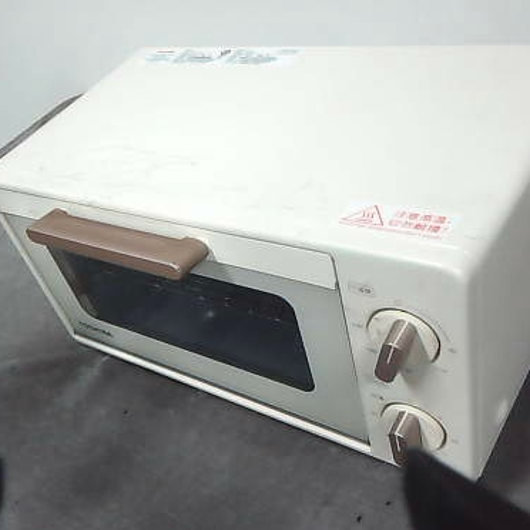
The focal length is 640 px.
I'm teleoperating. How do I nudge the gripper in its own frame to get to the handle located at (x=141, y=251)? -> left: 36 mm, then down: 27 mm, then forward: 258 mm
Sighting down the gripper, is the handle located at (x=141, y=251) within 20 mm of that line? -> no
